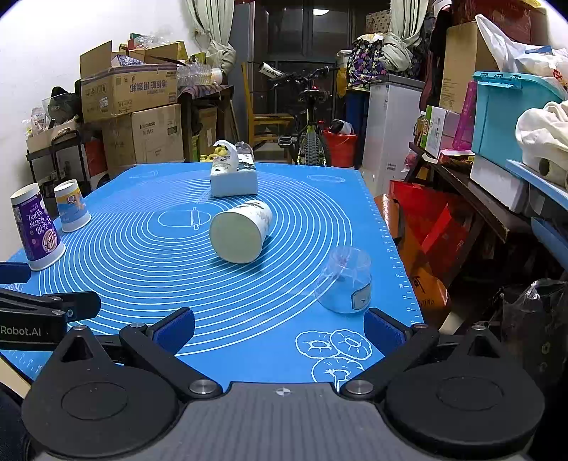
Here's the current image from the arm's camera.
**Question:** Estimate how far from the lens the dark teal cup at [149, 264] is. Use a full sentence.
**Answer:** I can't spot any dark teal cup.

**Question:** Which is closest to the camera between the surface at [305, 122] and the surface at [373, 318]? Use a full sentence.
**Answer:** Comparing the surface at [305, 122] and the surface at [373, 318], the smaller distance from the camera belongs to the surface at [373, 318].

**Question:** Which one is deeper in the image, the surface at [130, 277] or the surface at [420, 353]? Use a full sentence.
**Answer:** Between the surface at [420, 353] and the surface at [130, 277], the more distant from the lens is the surface at [130, 277].

